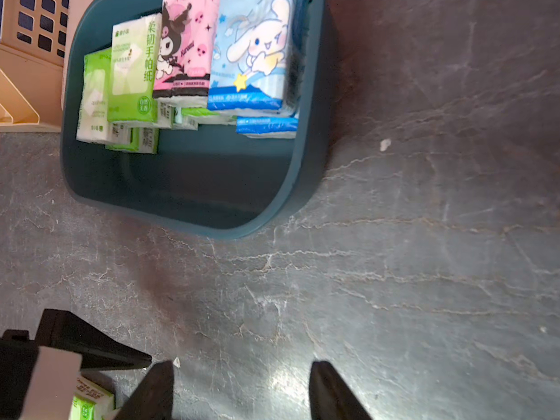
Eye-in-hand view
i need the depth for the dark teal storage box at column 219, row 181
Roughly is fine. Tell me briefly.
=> Roughly 25 cm.
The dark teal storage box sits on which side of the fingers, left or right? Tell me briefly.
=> Should be left.
